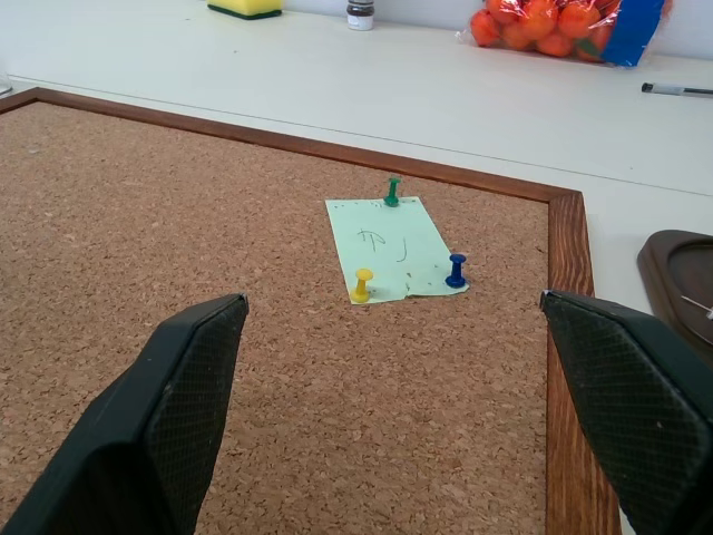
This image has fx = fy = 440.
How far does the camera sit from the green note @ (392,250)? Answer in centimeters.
Somewhere near 20.1 cm.
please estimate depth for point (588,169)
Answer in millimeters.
Close to 302 mm.
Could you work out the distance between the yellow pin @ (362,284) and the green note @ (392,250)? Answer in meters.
Roughly 0.037 m in a straight line.
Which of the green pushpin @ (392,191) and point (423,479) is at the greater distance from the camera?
The green pushpin @ (392,191), it's more distant.
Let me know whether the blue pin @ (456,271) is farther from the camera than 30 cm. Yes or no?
no
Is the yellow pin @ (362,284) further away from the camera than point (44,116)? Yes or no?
no
